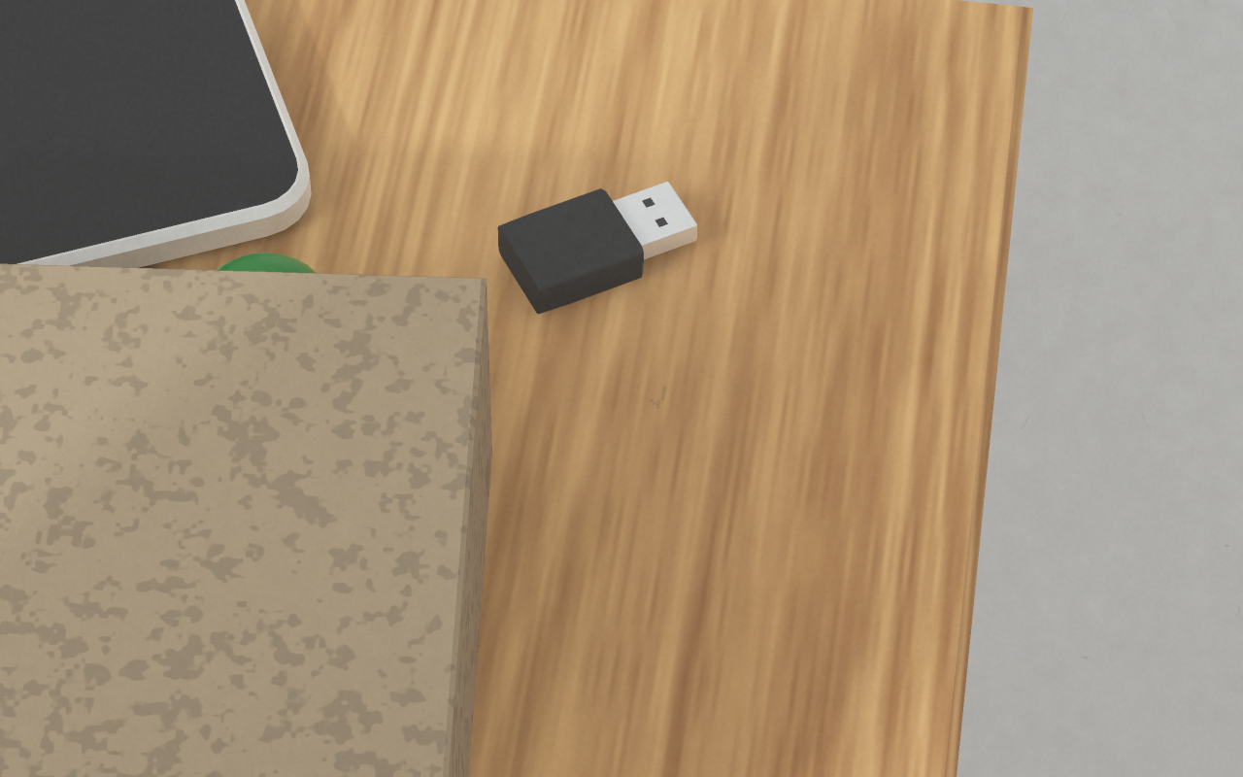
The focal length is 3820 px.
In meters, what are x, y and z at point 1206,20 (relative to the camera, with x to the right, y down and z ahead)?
(0.279, -0.175, 1.824)

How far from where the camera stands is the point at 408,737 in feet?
1.866

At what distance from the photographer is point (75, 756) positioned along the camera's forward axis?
56.6 cm

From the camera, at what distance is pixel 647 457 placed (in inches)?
26.12

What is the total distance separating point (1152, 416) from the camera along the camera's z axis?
166.9 cm

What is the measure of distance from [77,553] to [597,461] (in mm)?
109

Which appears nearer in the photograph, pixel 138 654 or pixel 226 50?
pixel 138 654

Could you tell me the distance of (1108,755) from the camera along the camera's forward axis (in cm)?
155.6

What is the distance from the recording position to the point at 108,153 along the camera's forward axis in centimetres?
69.7

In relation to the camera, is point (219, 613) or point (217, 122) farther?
point (217, 122)

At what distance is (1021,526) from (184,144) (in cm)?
97.0

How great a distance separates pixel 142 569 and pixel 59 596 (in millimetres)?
13

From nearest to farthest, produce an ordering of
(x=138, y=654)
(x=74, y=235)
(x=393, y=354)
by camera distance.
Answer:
1. (x=138, y=654)
2. (x=393, y=354)
3. (x=74, y=235)

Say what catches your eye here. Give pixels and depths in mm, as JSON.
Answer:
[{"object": "USB stick", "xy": [591, 243], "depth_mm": 684}]

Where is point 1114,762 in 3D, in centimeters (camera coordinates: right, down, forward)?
(20.0, 15.2, 155.4)

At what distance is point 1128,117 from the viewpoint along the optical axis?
5.852 feet

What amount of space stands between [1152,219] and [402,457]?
1.176 metres

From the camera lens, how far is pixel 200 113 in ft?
2.309
